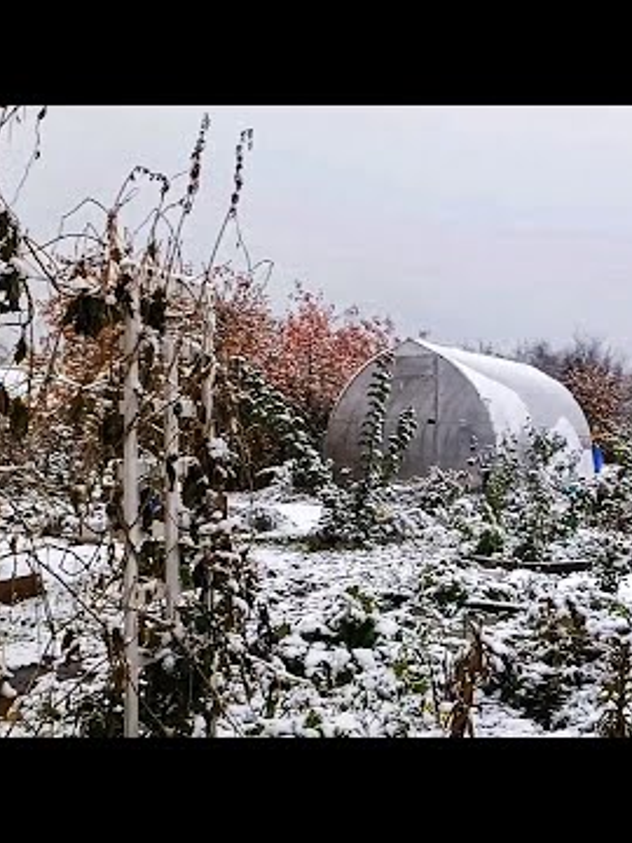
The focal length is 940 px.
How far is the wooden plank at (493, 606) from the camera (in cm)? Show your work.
Edge pixels: (462, 604), (525, 609)
Actual span: about 27.0 cm
Apparent span = sqrt((525 - 462)^2 + (609 - 604)^2) = 63 px
Depth = focal length * actual span / apparent span = 940 * 27.0 / 63 = 402.9 cm
